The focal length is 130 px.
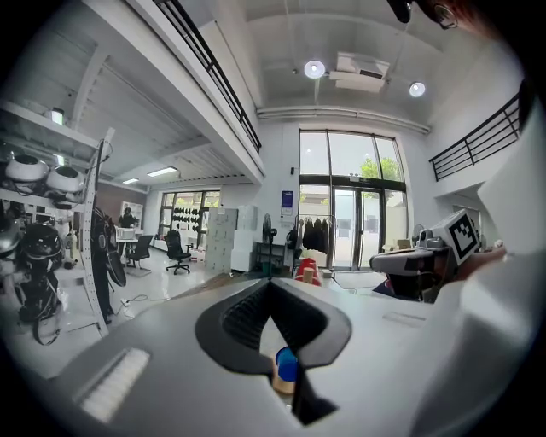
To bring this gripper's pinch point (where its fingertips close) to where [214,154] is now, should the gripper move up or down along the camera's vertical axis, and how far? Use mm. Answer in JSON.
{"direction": "up", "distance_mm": 1394}

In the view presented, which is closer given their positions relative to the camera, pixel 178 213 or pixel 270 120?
pixel 270 120

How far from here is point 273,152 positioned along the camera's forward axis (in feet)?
12.357

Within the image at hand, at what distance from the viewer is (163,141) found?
74.00 inches

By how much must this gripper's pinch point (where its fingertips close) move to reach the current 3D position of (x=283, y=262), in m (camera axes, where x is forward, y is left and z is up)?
(3.179, -0.389, -1.222)

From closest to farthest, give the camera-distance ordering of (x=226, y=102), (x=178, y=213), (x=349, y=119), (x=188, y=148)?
(x=226, y=102), (x=188, y=148), (x=349, y=119), (x=178, y=213)

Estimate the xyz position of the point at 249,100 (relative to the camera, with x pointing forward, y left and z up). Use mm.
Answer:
(3024, 566, 3386)

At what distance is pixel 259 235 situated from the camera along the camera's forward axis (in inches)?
136.54

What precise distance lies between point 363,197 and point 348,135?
2230mm

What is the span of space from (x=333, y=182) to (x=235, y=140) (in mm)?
2902

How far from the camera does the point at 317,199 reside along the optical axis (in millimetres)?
3561

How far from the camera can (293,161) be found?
3617 millimetres

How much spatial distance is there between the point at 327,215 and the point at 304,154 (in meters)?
2.016

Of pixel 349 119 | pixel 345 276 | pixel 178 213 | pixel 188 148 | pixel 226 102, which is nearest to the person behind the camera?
pixel 226 102

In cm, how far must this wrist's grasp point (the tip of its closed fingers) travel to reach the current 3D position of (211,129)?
195.5

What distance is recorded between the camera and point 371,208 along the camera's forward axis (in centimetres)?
318.9

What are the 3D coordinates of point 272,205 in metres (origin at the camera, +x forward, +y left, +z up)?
(3.570, -0.105, 0.267)

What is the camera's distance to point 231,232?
3.250m

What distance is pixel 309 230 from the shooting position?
10.167 ft

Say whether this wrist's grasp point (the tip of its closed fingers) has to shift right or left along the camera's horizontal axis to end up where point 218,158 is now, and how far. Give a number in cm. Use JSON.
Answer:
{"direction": "left", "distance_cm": 118.4}

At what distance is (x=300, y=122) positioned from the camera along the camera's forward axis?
12.083ft

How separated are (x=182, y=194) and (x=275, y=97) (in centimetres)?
506.3

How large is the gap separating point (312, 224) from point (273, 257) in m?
1.320

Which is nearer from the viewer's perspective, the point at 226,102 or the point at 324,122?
the point at 226,102

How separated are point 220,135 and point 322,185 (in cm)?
302.2

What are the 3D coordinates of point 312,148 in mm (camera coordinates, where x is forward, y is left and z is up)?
(3743, -1413, 2151)

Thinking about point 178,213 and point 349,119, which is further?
point 178,213
